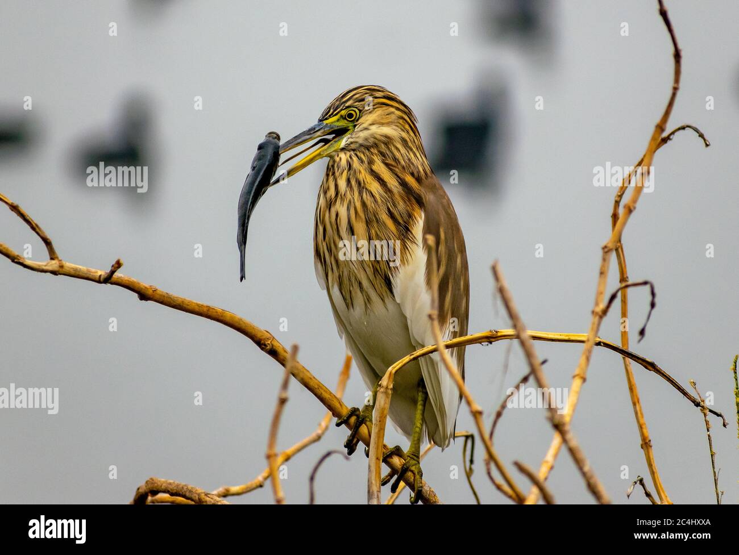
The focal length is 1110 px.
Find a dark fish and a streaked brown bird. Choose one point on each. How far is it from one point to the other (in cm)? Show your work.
Dark fish: pixel (256, 187), depth ≈ 82.4 cm
Streaked brown bird: pixel (388, 259), depth ≈ 100.6 cm
Offset across the image ≈ 11.3 cm
Depth offset = 100.6 − 82.4 = 18.2 cm
Distance = √(offset across the image² + depth offset²) = √(11.3² + 18.2²) = 21.4 cm
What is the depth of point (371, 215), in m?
1.024
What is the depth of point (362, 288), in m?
1.022
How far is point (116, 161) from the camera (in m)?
1.136
